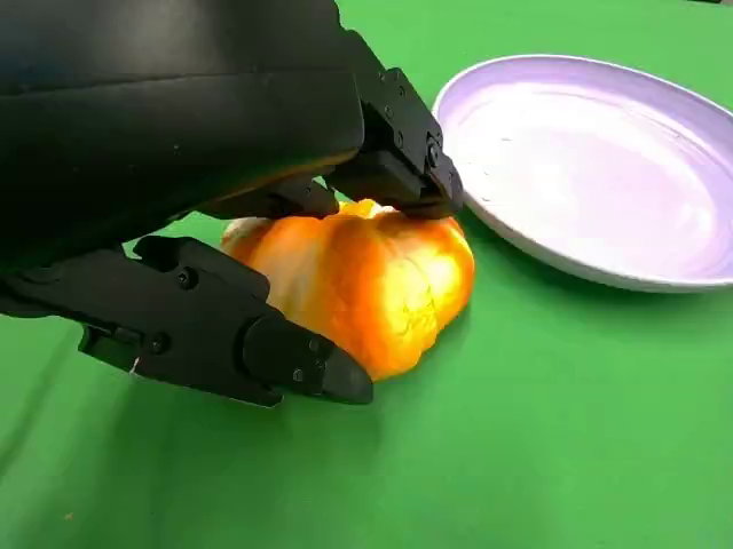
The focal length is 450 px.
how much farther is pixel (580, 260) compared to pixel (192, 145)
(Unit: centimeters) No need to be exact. About 13 cm.
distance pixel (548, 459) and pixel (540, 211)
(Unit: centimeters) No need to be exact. roughly 13 cm
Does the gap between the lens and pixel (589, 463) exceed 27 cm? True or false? False
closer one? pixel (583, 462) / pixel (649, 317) Pixel (583, 462) is the nearer one.
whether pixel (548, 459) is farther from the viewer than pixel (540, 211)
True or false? False
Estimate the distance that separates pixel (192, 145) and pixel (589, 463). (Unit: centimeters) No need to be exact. I get 17 cm.
